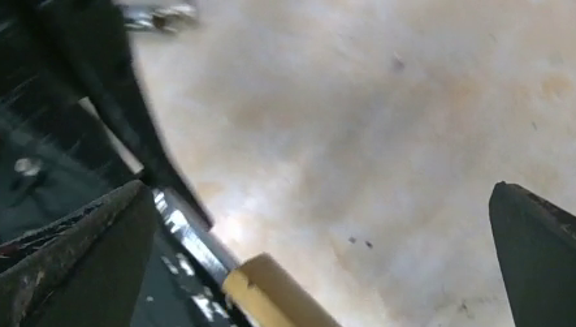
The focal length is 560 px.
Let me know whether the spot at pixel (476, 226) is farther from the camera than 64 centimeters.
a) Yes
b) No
b
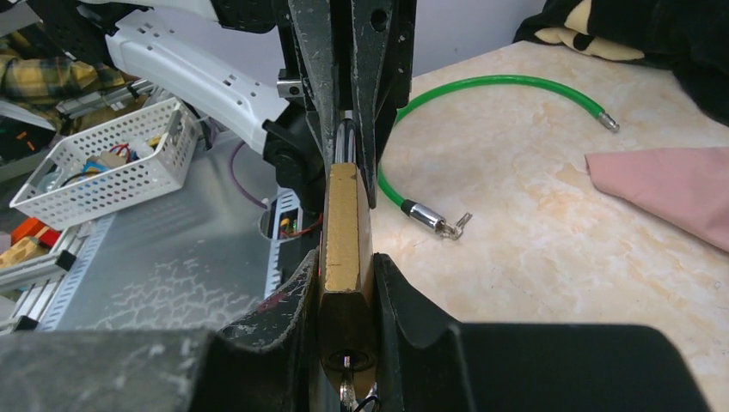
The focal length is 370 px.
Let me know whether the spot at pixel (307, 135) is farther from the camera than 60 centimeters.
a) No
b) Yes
a
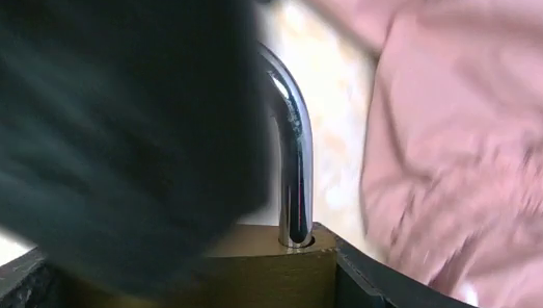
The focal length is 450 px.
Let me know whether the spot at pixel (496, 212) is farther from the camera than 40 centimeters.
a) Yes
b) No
b
